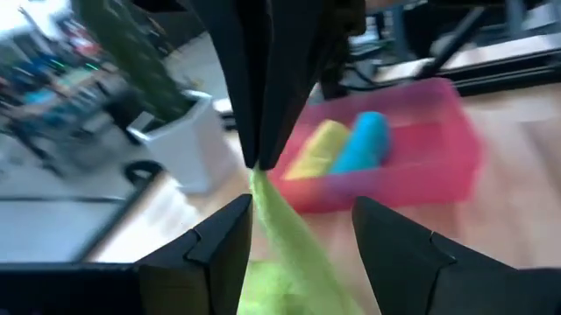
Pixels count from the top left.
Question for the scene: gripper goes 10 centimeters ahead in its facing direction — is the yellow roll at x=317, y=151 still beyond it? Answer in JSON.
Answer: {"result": true}
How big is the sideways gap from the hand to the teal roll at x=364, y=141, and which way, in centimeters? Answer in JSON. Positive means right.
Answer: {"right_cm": 9.9}
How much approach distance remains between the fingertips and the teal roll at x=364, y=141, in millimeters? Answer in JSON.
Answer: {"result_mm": 274}
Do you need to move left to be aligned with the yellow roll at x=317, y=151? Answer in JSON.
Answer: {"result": false}
